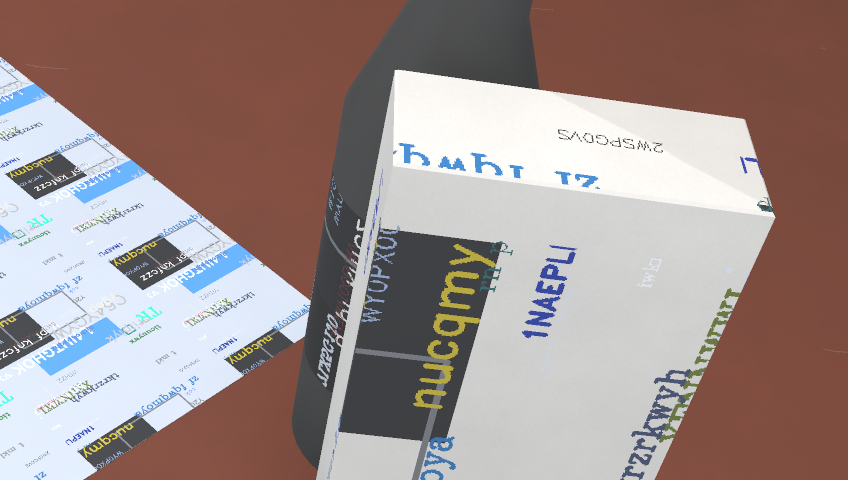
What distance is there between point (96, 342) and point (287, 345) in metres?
0.070

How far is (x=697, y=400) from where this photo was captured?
515mm

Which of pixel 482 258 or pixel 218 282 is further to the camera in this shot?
pixel 218 282

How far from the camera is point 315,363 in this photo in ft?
1.424

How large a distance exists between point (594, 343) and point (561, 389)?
0.019 meters

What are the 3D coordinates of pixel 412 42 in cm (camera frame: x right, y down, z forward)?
(-0.3, -5.3, 35.7)

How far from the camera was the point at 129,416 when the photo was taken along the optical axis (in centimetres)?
46.1

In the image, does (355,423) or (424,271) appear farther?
(355,423)

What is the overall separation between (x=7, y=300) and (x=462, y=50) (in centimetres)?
22.8

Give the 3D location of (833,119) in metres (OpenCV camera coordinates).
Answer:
(0.210, -0.062, 0.682)

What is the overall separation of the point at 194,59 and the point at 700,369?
13.61 inches

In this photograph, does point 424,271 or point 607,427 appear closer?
point 424,271

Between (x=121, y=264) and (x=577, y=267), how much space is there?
0.241m

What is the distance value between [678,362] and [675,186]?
0.056m

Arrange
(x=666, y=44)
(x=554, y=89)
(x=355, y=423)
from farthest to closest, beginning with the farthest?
(x=666, y=44) → (x=554, y=89) → (x=355, y=423)

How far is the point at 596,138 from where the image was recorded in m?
0.330

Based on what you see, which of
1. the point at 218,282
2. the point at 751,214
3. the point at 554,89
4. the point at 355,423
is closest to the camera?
the point at 751,214

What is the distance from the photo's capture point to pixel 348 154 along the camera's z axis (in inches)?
14.93

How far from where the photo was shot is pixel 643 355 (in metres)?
0.352

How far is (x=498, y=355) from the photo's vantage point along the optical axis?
13.84 inches

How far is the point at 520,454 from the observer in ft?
1.243

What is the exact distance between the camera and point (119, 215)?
0.536m

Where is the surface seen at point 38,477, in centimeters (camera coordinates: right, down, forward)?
(-12.6, 7.8, 43.6)
